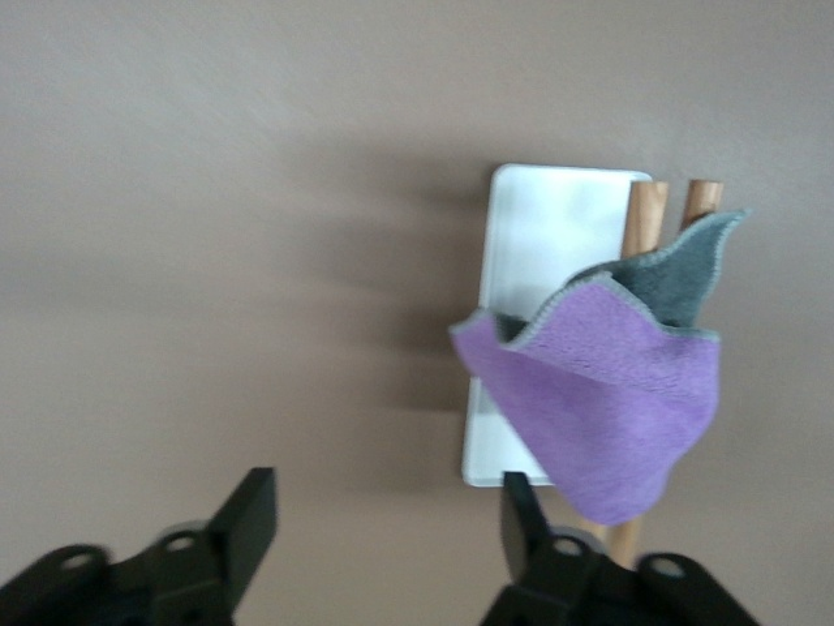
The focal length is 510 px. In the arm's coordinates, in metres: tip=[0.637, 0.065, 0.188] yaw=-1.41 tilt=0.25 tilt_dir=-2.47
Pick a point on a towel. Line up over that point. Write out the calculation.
Towel: at (611, 403)
Spot straight below the gripper: (370, 324)
Error right in the picture: about 0.105 m
Error up in the picture: about 0.002 m
Picture right, in the arm's axes = (cos(yaw), sin(yaw)) = (cos(-1.41), sin(-1.41)) = (0.160, -0.987)
Picture up, in the arm's axes = (-sin(yaw), cos(yaw)) = (0.987, 0.160)
Move = error right * picture right + error up * picture up = 0.105 * (0.160, -0.987) + 0.002 * (0.987, 0.160) = (0.019, -0.103) m
Goal = tip + move = (0.637, 0.065) + (0.019, -0.103) = (0.656, -0.038) m
Distance to move = sqrt(0.019^2 + (-0.103)^2) = 0.105 m
Lined up to begin with (within 0.02 m)? 0.105 >= 0.02, so no
